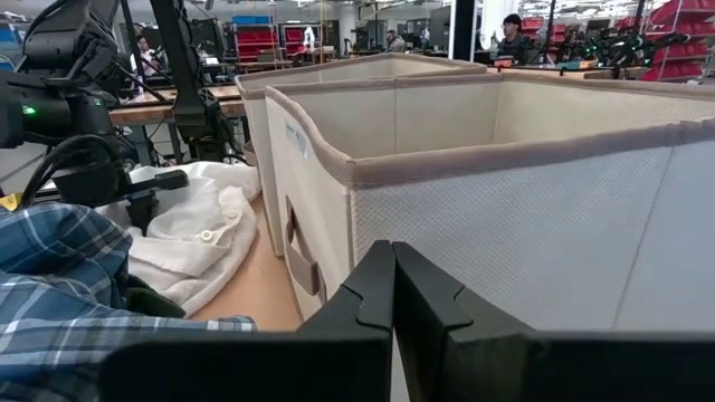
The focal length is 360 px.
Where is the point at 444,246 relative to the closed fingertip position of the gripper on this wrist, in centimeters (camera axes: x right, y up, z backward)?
(2.2, 0.2, -2.7)

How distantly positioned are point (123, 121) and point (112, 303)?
2.150 meters

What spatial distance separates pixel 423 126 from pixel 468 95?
0.065 m

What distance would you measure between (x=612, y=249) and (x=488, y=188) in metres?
0.082

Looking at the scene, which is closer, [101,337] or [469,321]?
[469,321]

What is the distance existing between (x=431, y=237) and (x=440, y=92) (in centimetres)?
32.4

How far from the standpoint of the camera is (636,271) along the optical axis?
17.6cm

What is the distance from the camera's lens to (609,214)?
0.155 metres

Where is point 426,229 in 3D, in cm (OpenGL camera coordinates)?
(2.5, -1.0, -13.1)

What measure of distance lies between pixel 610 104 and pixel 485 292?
0.872 ft

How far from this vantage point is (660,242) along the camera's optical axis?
0.569 ft

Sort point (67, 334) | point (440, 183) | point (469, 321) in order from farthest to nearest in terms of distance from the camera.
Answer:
1. point (67, 334)
2. point (440, 183)
3. point (469, 321)

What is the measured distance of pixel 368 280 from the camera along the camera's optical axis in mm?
77

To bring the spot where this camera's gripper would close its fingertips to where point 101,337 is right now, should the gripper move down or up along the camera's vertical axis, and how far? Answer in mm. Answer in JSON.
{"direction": "down", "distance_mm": 49}

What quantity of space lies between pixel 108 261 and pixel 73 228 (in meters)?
0.044

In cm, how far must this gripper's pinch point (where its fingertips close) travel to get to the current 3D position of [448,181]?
3.7

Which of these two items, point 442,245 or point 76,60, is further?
point 76,60

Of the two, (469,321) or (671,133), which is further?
(671,133)

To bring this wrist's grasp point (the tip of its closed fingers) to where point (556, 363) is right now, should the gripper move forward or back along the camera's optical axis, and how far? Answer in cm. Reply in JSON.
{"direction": "back", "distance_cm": 7.5}

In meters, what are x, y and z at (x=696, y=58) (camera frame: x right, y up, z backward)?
(3.331, 1.394, -3.513)

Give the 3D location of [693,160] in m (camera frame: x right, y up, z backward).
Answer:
(0.149, 0.018, -0.159)

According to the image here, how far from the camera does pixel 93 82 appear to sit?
408 millimetres

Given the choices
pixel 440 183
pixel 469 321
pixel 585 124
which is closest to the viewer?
pixel 469 321

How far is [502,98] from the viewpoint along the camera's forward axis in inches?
17.27

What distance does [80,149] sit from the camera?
0.388 meters

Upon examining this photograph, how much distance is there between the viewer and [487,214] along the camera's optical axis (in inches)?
5.36

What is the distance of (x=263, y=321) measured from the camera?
362 millimetres
